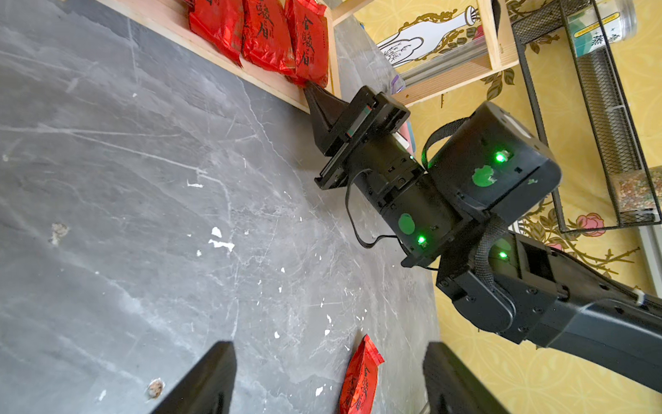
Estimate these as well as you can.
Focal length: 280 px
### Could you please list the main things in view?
Black robot arm, red packets, wooden box, grey surface, black mesh rack, yellow patterned covering

### What's the camera depth reading for the end packet at x=306, y=38? Answer in a sentence.
The end packet at x=306, y=38 is at a depth of 305 mm.

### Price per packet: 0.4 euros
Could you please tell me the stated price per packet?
0.4 euros

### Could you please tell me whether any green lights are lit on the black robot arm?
Yes, there are green lights glowing on the arm.

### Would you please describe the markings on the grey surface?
It has pale, marble-like veins and scattered white chips.

